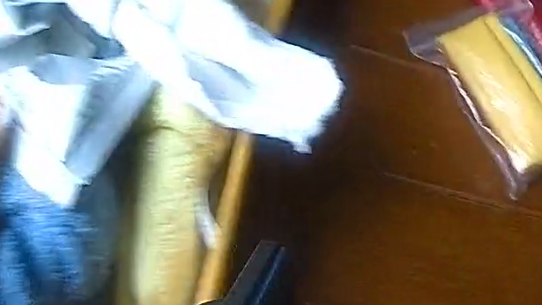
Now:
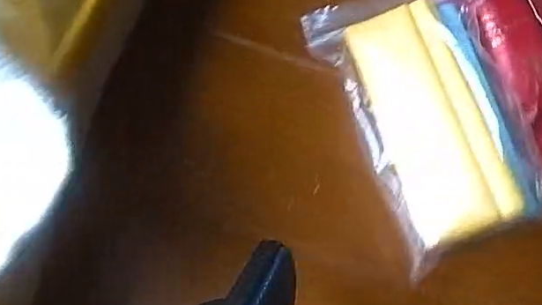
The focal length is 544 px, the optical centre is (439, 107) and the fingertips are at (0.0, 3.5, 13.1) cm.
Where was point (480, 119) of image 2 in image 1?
out of view
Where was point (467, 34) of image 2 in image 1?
[525, 36]
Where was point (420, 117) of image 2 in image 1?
[505, 88]
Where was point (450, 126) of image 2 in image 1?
[526, 92]
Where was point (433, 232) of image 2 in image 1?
[523, 162]
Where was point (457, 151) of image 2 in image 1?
[533, 108]
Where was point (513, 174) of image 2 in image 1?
out of view
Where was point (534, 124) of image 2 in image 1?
out of view
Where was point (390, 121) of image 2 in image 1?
[483, 93]
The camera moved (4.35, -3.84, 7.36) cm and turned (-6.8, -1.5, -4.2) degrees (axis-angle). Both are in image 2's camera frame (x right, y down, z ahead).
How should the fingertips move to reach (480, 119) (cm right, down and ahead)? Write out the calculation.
In image 1: out of view, so can't triangulate
Depth by eye ≈ 17.0 cm
Right of the camera = (x - centre x) * depth / focal length = (480 - 439) * 17.0 / 544 = 1.3 cm
Down from the camera = (y - centre y) * depth / focal length = (119 - 107) * 17.0 / 544 = 0.4 cm
From the fingertips = (right, down, depth) - fingertips = (1.3, 0.4, 17.0) - (0.0, 3.5, 13.1) = (1.3, -3.1, 3.9) cm
Would the fingertips close on that exact spot? no
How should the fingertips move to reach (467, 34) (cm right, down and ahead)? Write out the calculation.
In image 1: (525, 36)
Lens distortion: small
Corrected for the turn = (525, 36) rotated by (6.8, 1.5, 4.2) degrees = (549, -24)
Parallax in x = 549 - 467 = 82 px
Pixels from centre = 549 - 439 = 110 px
Depth = (focal length * move right - pixels from centre * move ahead) / parallax = (544 * 4.35 - 110 * 7.36) / 82 = (2366.4 - 809.6) / 82 = 1556.8 / 82 = 19.0 cm
Right of the camera = (x - centre x) * depth / focal length = (467 - 439) * 19.0 / 544 = 1.0 cm
Down from the camera = (y - centre y) * depth / focal length = (34 - 107) * 19.0 / 544 = -2.5 cm
From the fingertips = (right, down, depth) - fingertips = (1.0, -2.5, 19.0) - (0.0, 3.5, 13.1) = (1.0, -6.0, 5.9) cm
Would the fingertips close on that exact spot? no
